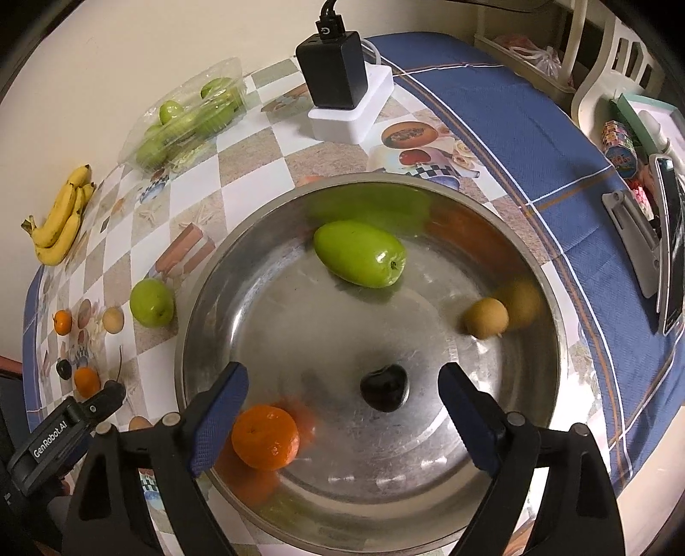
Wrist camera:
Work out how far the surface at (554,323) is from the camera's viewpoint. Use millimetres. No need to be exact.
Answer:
approximately 109 mm
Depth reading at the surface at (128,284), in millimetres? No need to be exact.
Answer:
approximately 213 mm
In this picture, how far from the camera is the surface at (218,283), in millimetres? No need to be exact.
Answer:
approximately 161 mm
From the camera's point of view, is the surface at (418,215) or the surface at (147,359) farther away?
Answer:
the surface at (147,359)
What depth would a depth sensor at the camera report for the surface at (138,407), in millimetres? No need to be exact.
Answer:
approximately 175 mm
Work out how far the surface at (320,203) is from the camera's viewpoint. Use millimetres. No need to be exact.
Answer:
approximately 164 mm
